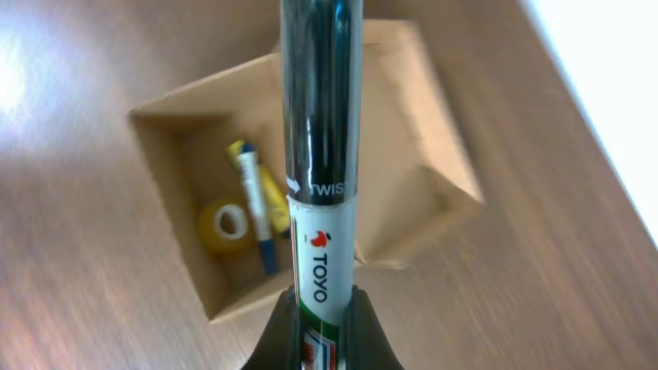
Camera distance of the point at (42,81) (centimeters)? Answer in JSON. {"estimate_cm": 36.8}
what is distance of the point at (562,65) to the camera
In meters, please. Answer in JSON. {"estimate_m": 0.403}
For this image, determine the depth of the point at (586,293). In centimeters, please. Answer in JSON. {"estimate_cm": 39.2}
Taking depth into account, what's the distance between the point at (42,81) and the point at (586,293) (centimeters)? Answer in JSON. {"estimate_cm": 67.2}
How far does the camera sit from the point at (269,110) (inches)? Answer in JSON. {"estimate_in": 15.0}
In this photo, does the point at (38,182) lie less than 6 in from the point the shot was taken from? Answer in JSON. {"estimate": false}
